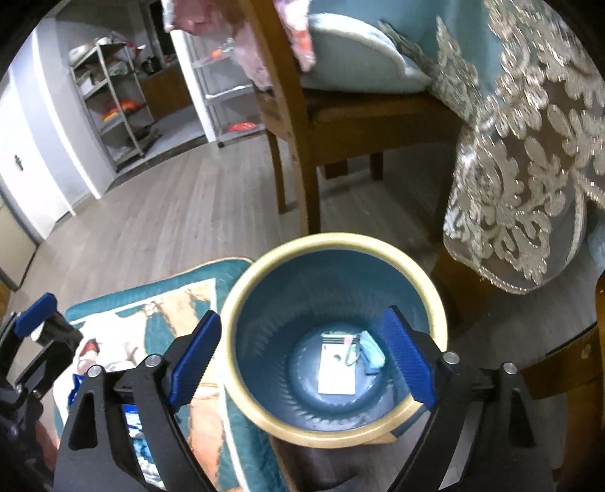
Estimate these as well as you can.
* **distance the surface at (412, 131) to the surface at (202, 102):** 55.3 in.
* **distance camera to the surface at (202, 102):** 45.8 in.
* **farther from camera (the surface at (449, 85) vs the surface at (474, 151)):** The surface at (449, 85).
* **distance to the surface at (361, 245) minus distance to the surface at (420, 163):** -21.9 in.
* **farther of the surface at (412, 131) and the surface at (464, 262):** The surface at (412, 131).
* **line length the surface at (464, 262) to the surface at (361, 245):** 5.3 in.
